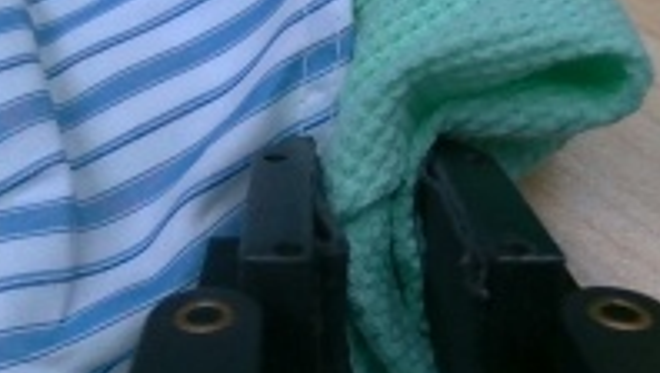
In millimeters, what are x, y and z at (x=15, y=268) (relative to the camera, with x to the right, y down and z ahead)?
(-37, 9, 83)

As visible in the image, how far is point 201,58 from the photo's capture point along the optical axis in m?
0.10

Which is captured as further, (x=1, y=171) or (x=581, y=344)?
(x=1, y=171)

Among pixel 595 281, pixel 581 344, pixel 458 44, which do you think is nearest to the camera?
pixel 581 344

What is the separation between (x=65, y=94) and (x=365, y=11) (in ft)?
0.14

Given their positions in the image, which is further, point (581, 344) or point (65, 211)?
point (65, 211)

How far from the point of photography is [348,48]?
9.5cm

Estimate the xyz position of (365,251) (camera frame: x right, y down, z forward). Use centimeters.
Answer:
(0.4, 0.7, 8.5)

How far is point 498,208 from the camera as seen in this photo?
0.08 m

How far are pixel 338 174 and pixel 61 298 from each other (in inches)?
1.40

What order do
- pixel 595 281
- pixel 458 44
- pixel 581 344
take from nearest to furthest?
1. pixel 581 344
2. pixel 458 44
3. pixel 595 281

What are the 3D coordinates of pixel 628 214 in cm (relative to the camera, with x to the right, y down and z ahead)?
(4.7, 0.4, 11.6)

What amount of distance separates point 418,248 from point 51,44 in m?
0.06

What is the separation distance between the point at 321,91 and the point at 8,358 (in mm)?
49

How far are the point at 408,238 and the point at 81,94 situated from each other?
0.05 meters

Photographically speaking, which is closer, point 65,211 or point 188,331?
point 188,331

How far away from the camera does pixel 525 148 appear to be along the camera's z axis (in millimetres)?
95

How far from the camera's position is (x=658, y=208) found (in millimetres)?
116

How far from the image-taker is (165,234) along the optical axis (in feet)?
0.29

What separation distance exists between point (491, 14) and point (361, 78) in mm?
17

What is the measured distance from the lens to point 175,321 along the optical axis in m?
0.06

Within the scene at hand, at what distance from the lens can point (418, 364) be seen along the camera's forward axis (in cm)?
8.4

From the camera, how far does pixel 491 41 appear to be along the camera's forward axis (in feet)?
0.27
